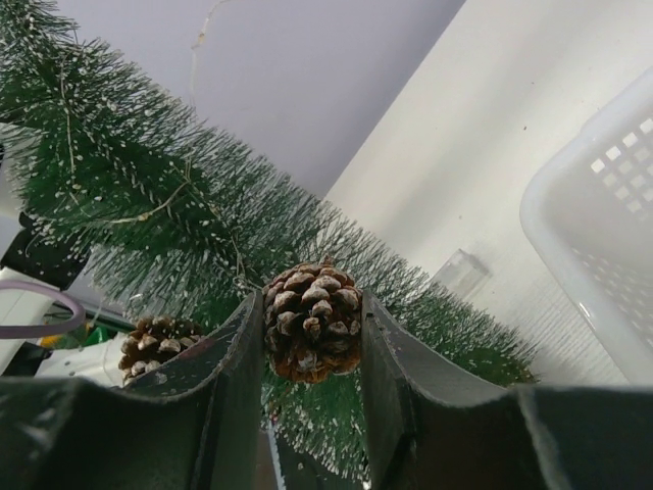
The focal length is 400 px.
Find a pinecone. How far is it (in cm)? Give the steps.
Pixel: (313, 301)
Endpoints: (311, 263), (316, 381)
Span in pixels = sqrt((316 - 311)**2 + (381 - 263)**2) = 118 px
True span ~ 4.0 cm
Distance = focal length * true span / span in pixels = 400 * 4.0 / 118 = 13.6 cm
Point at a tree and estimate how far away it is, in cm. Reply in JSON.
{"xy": [187, 218], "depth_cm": 17.8}
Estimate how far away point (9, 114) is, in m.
0.166
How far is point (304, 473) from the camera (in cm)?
44.7
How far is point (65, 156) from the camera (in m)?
0.169
